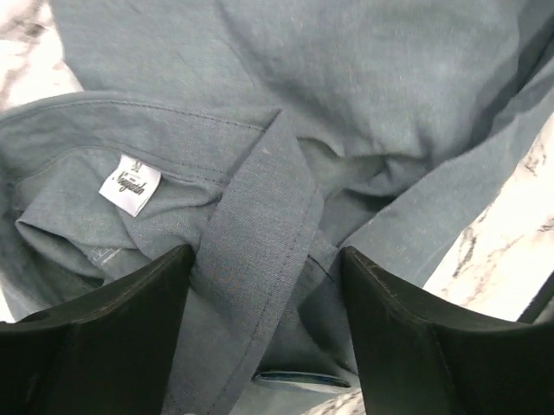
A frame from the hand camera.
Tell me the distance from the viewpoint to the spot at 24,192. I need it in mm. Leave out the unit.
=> 154
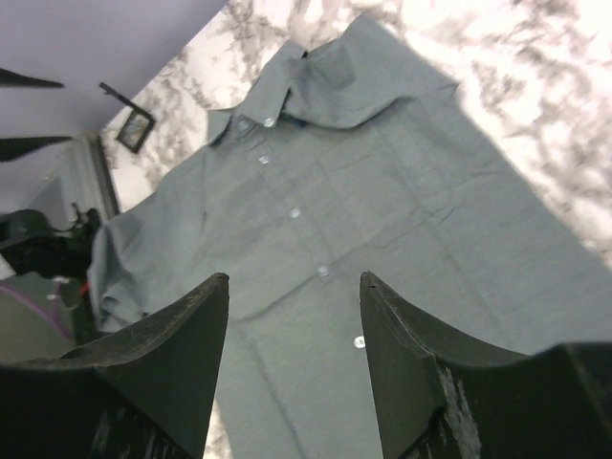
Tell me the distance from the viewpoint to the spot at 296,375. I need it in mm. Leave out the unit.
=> 419
